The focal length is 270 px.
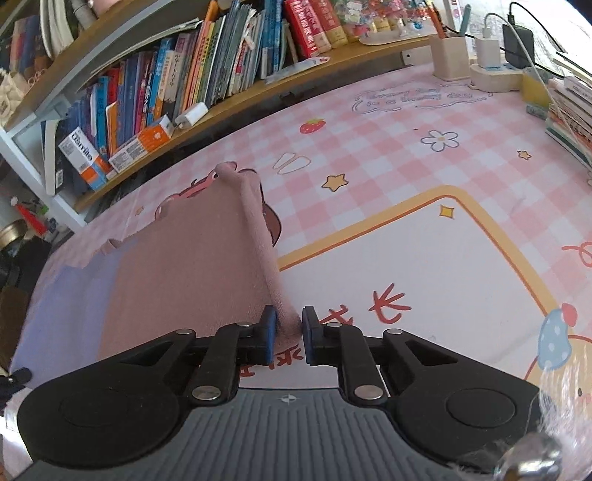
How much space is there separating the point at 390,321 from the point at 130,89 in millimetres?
588

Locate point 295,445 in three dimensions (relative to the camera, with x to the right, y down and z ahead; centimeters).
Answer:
(0.2, 3.6, 4.1)

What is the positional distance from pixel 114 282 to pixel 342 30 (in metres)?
0.63

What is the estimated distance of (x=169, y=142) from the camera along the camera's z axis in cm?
46.5

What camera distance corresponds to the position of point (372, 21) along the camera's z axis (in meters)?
0.37

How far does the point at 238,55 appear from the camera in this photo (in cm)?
42.6

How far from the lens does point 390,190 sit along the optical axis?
22.8cm

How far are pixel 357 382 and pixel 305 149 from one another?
30.2cm

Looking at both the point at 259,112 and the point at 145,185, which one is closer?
the point at 145,185

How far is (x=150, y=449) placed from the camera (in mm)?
36

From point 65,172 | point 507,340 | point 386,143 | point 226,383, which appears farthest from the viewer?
point 65,172

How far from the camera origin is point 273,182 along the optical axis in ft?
0.99

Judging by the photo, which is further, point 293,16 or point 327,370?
point 293,16

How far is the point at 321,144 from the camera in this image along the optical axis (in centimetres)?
31.6

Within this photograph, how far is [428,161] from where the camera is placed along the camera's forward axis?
232mm

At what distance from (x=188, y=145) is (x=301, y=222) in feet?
1.82

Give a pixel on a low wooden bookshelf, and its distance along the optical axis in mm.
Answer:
(229,99), 478 mm

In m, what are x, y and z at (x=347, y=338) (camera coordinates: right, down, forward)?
(0.020, 0.030, 0.086)
